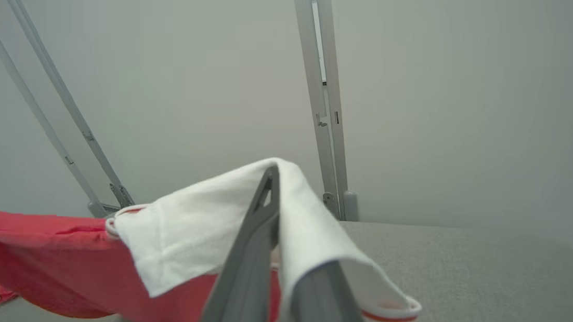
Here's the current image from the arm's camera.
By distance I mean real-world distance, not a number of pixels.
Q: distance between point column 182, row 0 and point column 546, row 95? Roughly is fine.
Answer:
around 0.86 meters
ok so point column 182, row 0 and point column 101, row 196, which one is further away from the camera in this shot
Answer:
point column 101, row 196
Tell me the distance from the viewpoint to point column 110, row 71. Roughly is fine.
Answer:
around 0.83 meters
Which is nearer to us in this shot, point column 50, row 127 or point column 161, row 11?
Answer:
point column 161, row 11
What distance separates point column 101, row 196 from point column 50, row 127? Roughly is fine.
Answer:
around 0.36 meters
